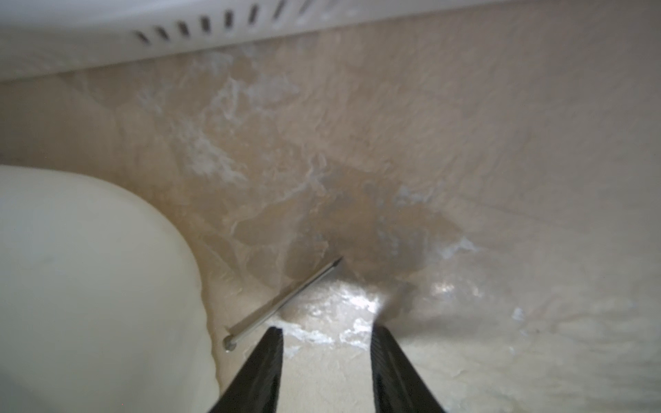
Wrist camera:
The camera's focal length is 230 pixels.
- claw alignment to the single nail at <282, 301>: 0.02 m to the left, 0.01 m up.
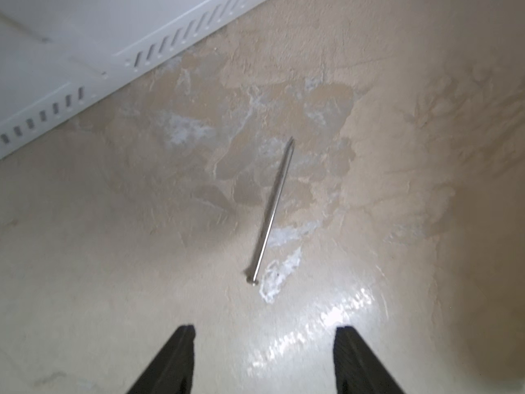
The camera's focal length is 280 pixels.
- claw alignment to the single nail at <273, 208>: 0.00 m to the right, 0.01 m up.
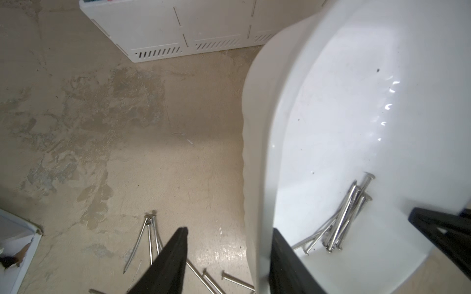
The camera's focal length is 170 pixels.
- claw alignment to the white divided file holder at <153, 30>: 0.09 m to the left, 0.11 m up.
